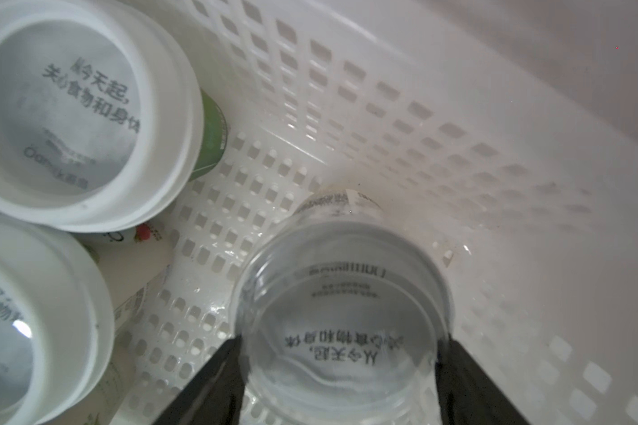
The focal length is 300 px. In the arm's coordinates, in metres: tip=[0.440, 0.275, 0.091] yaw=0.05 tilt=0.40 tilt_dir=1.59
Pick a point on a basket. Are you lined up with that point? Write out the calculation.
Basket: at (392, 103)
Spot straight below the gripper: (336, 356)
Error right in the image: about 0.016 m
Error up in the image: about 0.074 m
Image right, in the arm's axes = (cos(yaw), sin(yaw)) = (cos(0.05), sin(0.05)) = (0.999, 0.050)
Image up, in the arm's axes = (-sin(yaw), cos(yaw)) = (-0.050, 0.999)
Move = error right * image right + error up * image up = 0.016 * (0.999, 0.050) + 0.074 * (-0.050, 0.999) = (0.012, 0.075) m
Goal = tip + move = (0.440, 0.275) + (0.012, 0.075) = (0.452, 0.350) m
Length of the move = sqrt(0.012^2 + 0.075^2) = 0.076 m
Lined up (within 0.02 m)? 0.076 >= 0.02, so no
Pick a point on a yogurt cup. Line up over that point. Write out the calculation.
Yogurt cup: at (340, 290)
Spot straight below the gripper: (336, 356)
Error right in the image: about 0.000 m
Error up in the image: about 0.024 m
Image right, in the arm's axes = (cos(yaw), sin(yaw)) = (cos(0.05), sin(0.05)) = (0.999, 0.050)
Image up, in the arm's axes = (-sin(yaw), cos(yaw)) = (-0.050, 0.999)
Move = error right * image right + error up * image up = 0.000 * (0.999, 0.050) + 0.024 * (-0.050, 0.999) = (-0.001, 0.024) m
Goal = tip + move = (0.440, 0.275) + (-0.001, 0.024) = (0.439, 0.299) m
Length of the move = sqrt((-0.001)^2 + 0.024^2) = 0.024 m
Lined up already (within 0.02 m)? 0.024 >= 0.02, so no
